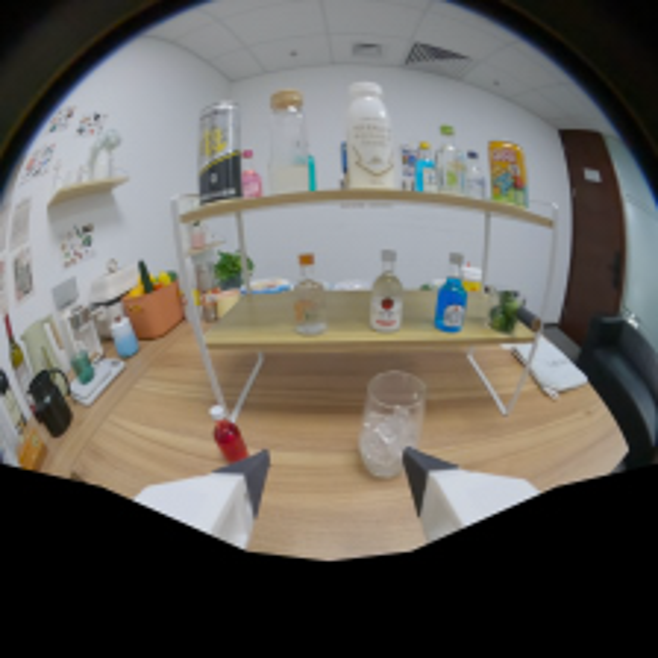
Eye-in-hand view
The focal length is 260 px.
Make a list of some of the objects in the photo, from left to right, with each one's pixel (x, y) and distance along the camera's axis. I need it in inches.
orange basket: [154, 315]; 25.5 in
black beverage can: [210, 171]; 8.9 in
small red bottle: [227, 436]; 11.5 in
two-tier wooden shelf rack: [262, 321]; 14.3 in
glass bottle with cork: [289, 142]; 8.6 in
clear liquor bottle: [309, 301]; 11.7 in
white bottle: [368, 136]; 8.2 in
clear liquor bottle: [386, 295]; 11.4 in
clear glass with ice: [395, 400]; 11.7 in
blue liquor bottle: [427, 180]; 12.1 in
blue liquor bottle: [450, 306]; 11.4 in
white bottle: [474, 180]; 11.7 in
yellow beverage can: [506, 165]; 7.8 in

